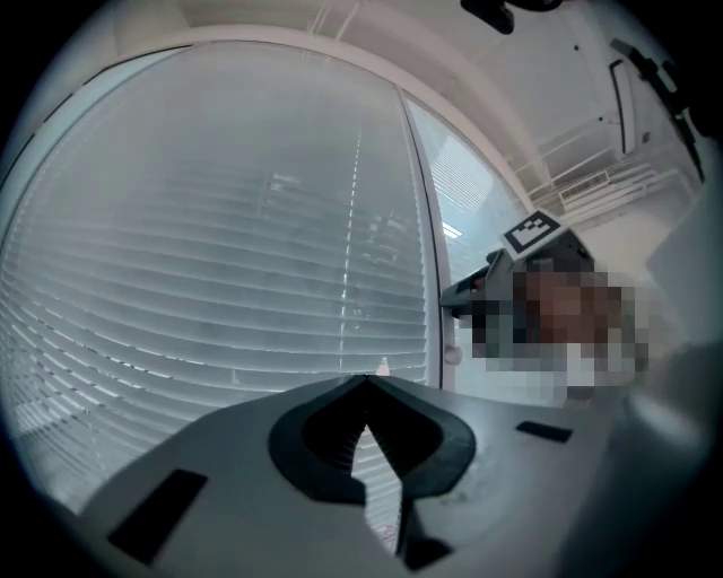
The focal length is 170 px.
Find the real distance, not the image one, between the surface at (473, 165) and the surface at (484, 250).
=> Approx. 647 millimeters.
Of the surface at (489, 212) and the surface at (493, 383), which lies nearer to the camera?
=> The surface at (493, 383).
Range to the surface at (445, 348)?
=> Approx. 262 millimeters.
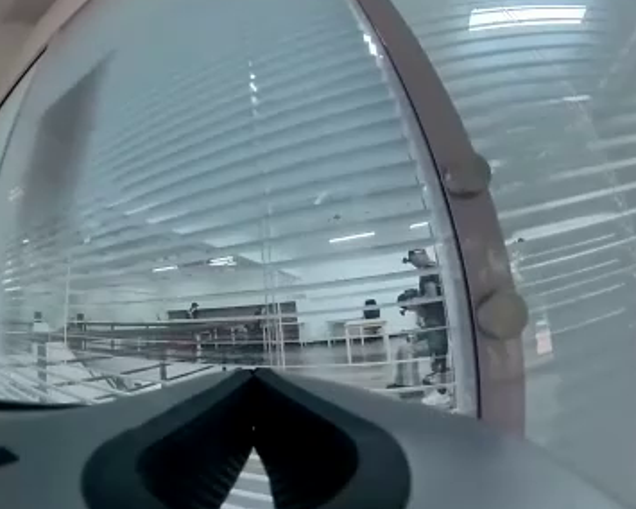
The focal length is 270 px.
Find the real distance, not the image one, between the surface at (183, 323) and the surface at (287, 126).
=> Approx. 249 millimeters.
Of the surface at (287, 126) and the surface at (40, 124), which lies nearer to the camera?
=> The surface at (287, 126).
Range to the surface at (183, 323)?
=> Approx. 271 millimeters.
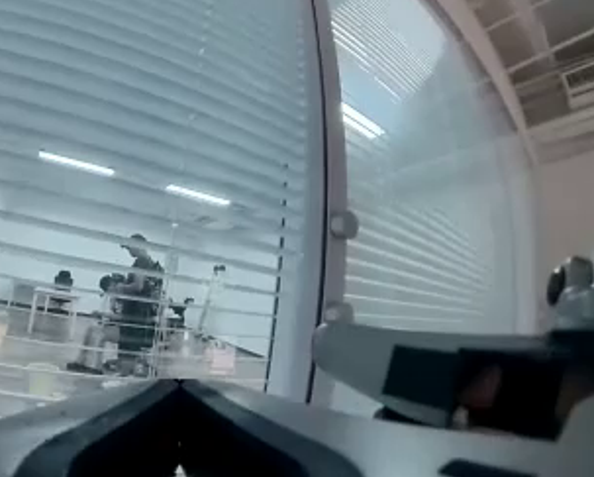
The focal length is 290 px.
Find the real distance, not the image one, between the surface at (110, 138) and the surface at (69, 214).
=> Approx. 79 millimeters.
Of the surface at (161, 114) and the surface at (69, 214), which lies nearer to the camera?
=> The surface at (69, 214).
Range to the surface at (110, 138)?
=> Approx. 211 millimeters.
